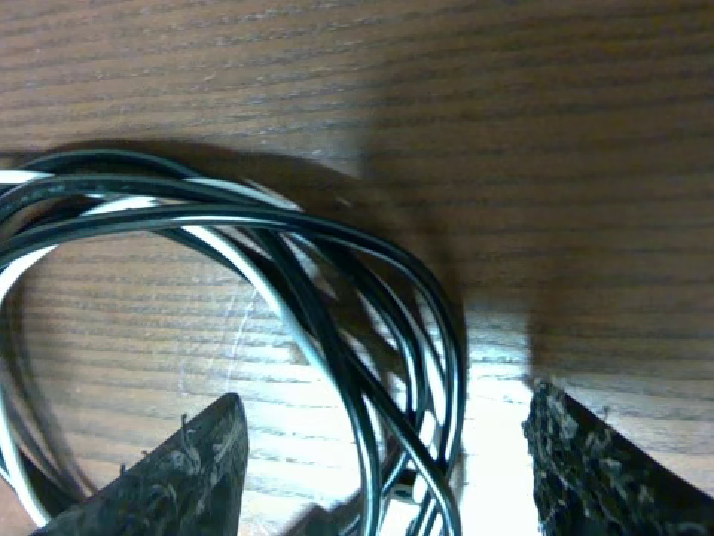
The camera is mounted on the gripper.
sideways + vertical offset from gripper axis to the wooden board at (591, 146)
It's 1.6 in right and 2.1 in up in the gripper's frame.
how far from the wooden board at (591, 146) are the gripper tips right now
2.7 in away.
